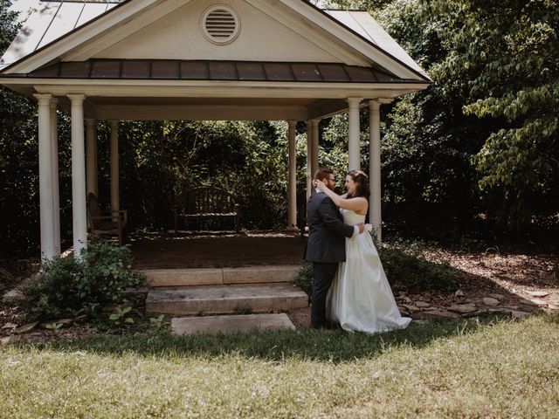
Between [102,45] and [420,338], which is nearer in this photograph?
[420,338]

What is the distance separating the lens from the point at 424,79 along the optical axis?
9.14m

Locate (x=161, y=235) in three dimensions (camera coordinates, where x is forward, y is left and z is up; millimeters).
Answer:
(14547, 2855, -622)

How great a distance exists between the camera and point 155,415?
4.39 meters

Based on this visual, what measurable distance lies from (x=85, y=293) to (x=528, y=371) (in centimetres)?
510

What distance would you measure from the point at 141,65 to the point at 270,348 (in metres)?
4.90

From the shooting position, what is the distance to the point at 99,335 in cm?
673

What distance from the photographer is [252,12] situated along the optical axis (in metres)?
9.42

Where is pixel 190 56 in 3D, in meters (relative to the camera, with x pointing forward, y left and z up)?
(9.24, 1.36, 2.35)

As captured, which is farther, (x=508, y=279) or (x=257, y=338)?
(x=508, y=279)

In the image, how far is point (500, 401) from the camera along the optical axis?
462 centimetres

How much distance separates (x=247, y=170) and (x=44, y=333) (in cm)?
1045

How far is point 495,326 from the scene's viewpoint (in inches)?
267

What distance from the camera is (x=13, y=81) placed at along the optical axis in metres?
8.10

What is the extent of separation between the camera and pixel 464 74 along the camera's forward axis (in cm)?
1277

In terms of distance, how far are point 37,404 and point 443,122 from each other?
450 inches

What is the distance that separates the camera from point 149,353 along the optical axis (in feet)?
19.1

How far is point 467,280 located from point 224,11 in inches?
229

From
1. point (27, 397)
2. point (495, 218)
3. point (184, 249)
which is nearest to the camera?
point (27, 397)

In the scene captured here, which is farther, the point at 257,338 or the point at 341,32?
the point at 341,32

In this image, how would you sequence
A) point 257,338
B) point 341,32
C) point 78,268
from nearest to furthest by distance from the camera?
1. point 257,338
2. point 78,268
3. point 341,32

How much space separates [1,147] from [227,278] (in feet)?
21.5

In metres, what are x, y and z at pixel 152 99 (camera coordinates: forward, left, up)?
(12.09, 2.55, 2.20)
